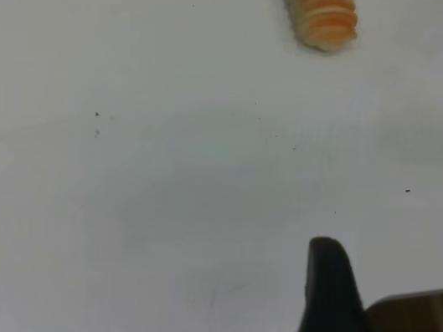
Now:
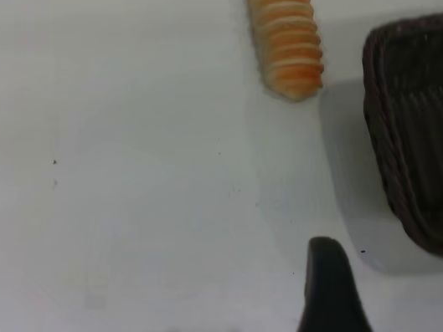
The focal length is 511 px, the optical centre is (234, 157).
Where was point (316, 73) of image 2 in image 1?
[350, 22]
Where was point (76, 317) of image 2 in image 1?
[118, 252]
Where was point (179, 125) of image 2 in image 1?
[216, 79]
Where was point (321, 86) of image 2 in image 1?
[355, 37]
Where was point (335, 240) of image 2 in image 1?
on the gripper
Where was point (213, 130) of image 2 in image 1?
[249, 82]
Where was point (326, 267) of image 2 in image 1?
on the gripper
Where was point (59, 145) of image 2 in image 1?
[102, 99]
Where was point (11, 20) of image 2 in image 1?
out of view
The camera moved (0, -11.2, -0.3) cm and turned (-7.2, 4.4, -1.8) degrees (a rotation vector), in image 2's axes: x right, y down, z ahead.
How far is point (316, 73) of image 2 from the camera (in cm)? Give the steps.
Match in image 1: (350, 22)
Lens distortion: small
Corrected for the turn = (350, 22) rotated by (7.2, -4.4, 1.8) degrees = (319, -44)
Disparity in y = -44 − 73 = -117 px
Pixels from centre = -44 − 157 = -201 px
Depth = (focal length × move down − pixels from centre × move ahead) ÷ disparity = (511 × (-11.2) − (-201) × (-0.3)) ÷ (-117) = (-5723.2 − 60.3) ÷ (-117) = -5783.5 ÷ (-117) = 49.4 cm
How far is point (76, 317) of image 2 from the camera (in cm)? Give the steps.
Match in image 1: (118, 252)
Lens distortion: small
Corrected for the turn = (118, 252) rotated by (7.2, -4.4, 1.8) degrees = (76, 184)
Disparity in y = 184 − 317 = -133 px
Pixels from centre = 184 − 157 = 27 px
Depth = (focal length × move down − pixels from centre × move ahead) ÷ disparity = (511 × (-11.2) − 27 × (-0.3)) ÷ (-133) = (-5723.2 − (-8.1)) ÷ (-133) = -5715.1 ÷ (-133) = 43.0 cm
